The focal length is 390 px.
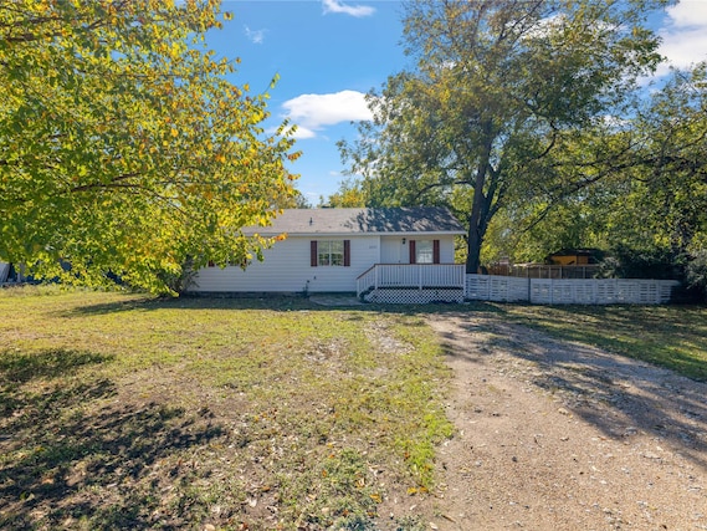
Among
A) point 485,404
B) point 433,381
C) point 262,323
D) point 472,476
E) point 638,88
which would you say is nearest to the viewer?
point 472,476

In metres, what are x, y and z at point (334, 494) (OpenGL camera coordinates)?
(-0.15, -1.85, -3.19)

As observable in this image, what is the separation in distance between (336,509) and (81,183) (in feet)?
14.2

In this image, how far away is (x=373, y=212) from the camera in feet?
62.4

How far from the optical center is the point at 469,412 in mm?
4805

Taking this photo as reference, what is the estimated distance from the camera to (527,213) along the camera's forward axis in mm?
17155

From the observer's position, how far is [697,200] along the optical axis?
14272 mm

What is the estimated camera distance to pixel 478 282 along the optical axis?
52.0 ft

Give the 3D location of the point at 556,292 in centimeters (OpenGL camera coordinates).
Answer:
(796, -107, -1556)

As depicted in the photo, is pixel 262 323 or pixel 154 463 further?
pixel 262 323

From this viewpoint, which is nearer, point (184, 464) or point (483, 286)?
point (184, 464)

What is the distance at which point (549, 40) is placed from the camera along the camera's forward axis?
15.2 m

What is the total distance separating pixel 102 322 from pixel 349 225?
9.91m

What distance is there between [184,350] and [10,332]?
5.33m

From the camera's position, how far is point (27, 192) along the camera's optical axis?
4.35 metres

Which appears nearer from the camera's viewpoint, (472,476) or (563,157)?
(472,476)

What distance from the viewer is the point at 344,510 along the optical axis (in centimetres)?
300

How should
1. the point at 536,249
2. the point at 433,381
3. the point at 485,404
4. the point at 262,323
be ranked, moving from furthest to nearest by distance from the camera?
the point at 536,249
the point at 262,323
the point at 433,381
the point at 485,404

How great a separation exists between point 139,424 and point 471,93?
14.9 metres

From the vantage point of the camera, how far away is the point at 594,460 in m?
3.68

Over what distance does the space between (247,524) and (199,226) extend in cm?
398

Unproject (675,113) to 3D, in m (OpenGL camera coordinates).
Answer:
(10.47, 4.93, -12.90)

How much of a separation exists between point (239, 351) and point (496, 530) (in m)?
5.76
